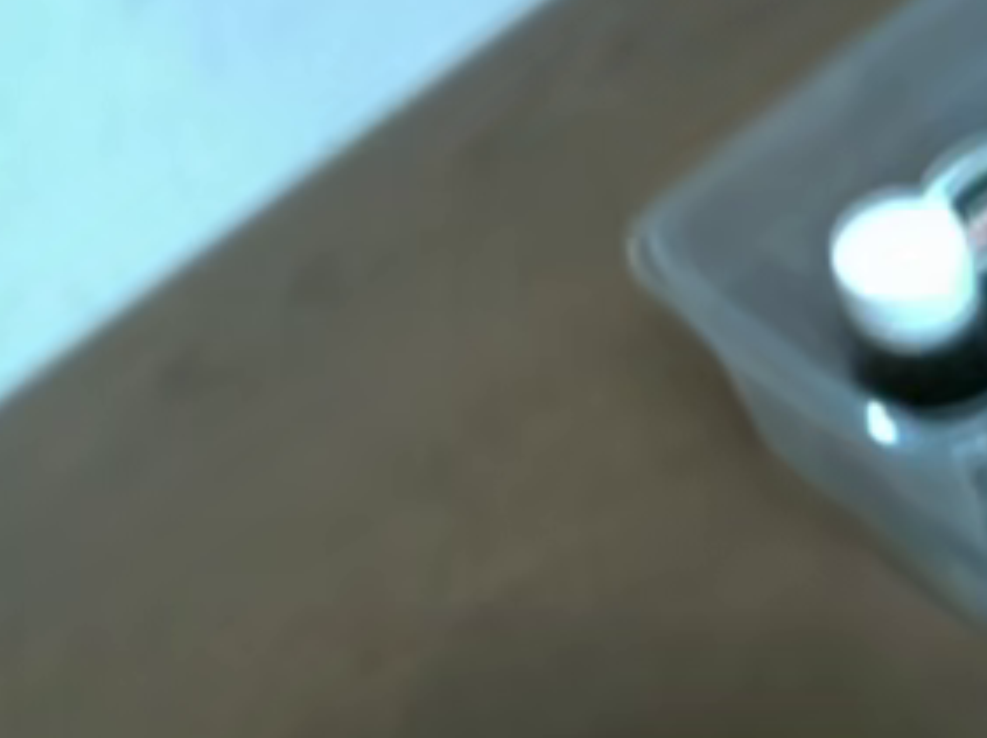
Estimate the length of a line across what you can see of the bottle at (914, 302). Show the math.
Actual size ≈ 3.1 cm
Edges: (855, 339), (975, 266)
Apparent size = √((975 − 855)² + (339 − 266)²) = 140 px
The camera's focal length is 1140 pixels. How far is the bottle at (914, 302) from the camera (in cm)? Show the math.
Distance = focal length × actual size ÷ apparent size = 1140 × 3.1 ÷ 140 = 25.2 cm
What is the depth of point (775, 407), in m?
0.334
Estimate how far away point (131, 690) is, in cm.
46.0
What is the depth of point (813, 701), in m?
0.323
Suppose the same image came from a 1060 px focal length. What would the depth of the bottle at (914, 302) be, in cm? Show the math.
Distance = focal length × actual size ÷ apparent size = 1060 × 3.1 ÷ 140 = 23.5 cm
